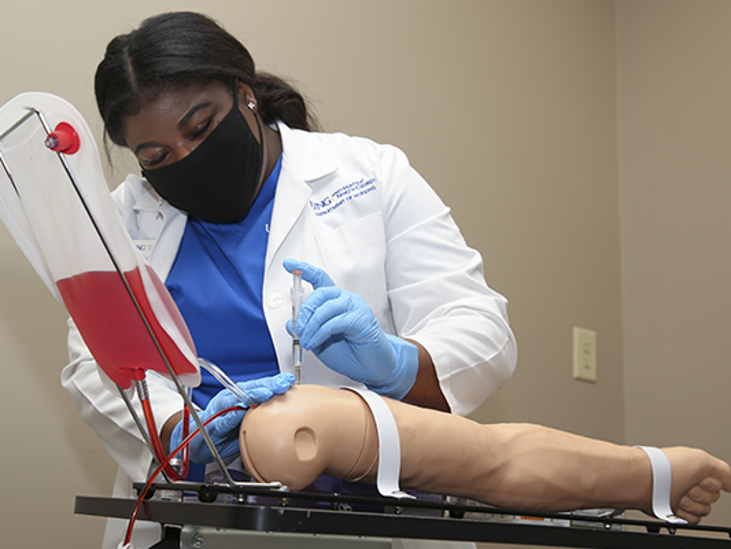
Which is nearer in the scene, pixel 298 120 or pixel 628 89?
pixel 298 120

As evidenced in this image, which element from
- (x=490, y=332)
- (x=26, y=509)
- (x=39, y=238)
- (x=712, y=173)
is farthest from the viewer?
(x=712, y=173)

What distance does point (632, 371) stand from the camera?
2410 mm

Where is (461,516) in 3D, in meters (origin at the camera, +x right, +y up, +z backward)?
(0.09, -0.24, -0.73)

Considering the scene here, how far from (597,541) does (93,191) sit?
575mm

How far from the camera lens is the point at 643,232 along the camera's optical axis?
2440 millimetres

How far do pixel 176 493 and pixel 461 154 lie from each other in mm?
1560

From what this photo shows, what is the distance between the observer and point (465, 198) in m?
2.10

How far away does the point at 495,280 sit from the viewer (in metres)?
2.12

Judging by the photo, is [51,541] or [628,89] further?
[628,89]

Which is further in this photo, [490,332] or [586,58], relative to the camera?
[586,58]

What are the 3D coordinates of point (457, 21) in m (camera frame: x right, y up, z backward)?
(0.27, 0.74, -2.17)

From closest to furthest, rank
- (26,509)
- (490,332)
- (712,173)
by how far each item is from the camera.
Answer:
(490,332), (26,509), (712,173)

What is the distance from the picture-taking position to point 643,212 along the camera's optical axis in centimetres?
245

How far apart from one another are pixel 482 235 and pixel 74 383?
1.28m

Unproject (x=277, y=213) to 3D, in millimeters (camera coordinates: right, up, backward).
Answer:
(-150, 105, -1261)

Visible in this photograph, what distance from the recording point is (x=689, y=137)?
7.67ft

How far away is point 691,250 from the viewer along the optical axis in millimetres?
2294

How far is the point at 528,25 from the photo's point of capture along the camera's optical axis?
92.8 inches

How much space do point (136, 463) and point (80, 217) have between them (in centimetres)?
53

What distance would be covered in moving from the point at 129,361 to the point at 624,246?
2071 millimetres

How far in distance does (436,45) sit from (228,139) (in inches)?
44.2

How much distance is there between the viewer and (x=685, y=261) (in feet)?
7.58
